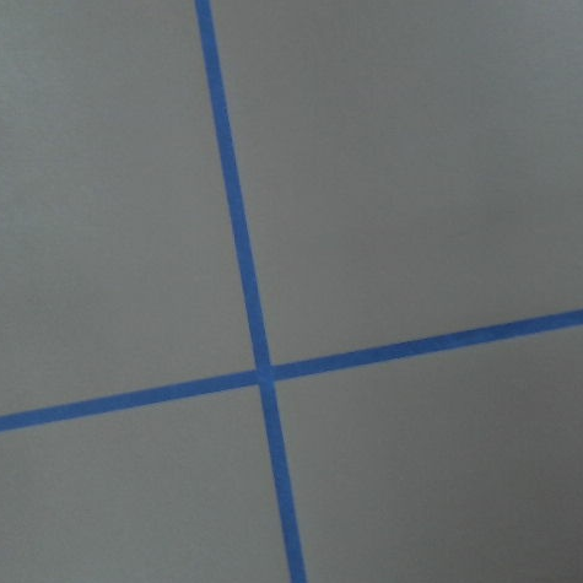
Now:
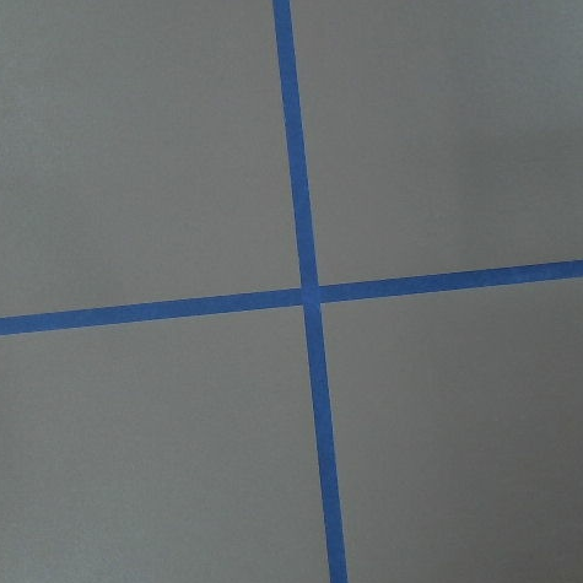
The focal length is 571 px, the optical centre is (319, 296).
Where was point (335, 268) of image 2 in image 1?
[285, 348]
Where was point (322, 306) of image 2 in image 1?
[275, 384]
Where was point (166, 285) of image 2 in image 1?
[133, 376]
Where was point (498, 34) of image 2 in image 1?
[416, 124]
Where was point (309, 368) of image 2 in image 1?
[268, 443]
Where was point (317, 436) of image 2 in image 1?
[280, 506]
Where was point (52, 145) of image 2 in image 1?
[25, 259]
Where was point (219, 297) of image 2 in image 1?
[181, 384]
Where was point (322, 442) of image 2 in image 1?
[285, 511]
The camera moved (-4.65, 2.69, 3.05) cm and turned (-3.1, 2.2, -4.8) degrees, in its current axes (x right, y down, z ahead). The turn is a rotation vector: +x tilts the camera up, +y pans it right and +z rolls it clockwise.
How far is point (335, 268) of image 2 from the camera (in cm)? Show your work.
In image 1: (285, 348)
Lens distortion: small
Without the rotation = (285, 348) rotated by (3.1, -2.2, 4.8) degrees = (260, 313)
Parallax in x = 260 - 335 = -75 px
Pixels from centre = 260 - 319 = -59 px
Depth = (focal length × move right - pixels from centre × move ahead) / parallax = (571 × (-4.65) - (-59) × 3.05) / (-75) = (-2655.15 - (-179.95)) / (-75) = -2475.2 / (-75) = 33.0 cm
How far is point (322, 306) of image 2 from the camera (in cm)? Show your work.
In image 1: (275, 384)
Lens distortion: small
Without the rotation = (275, 384) rotated by (3.1, -2.2, 4.8) degrees = (247, 348)
Parallax in x = 247 - 322 = -75 px
Pixels from centre = 247 - 319 = -72 px
Depth = (focal length × move right - pixels from centre × move ahead) / parallax = (571 × (-4.65) - (-72) × 3.05) / (-75) = (-2655.15 - (-219.6)) / (-75) = -2435.55 / (-75) = 32.5 cm
